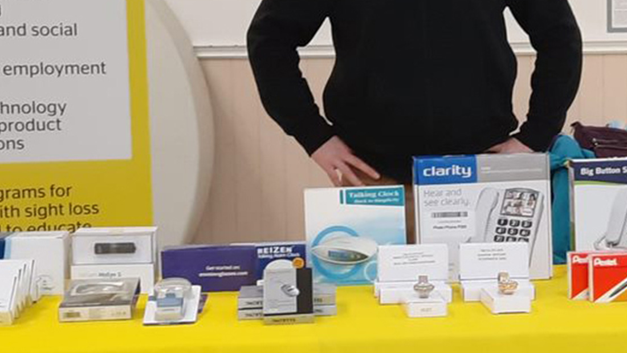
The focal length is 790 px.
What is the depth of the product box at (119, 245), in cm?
140.4
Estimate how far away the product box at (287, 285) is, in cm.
124.6
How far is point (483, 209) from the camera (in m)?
1.418
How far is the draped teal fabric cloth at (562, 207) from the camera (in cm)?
167.2
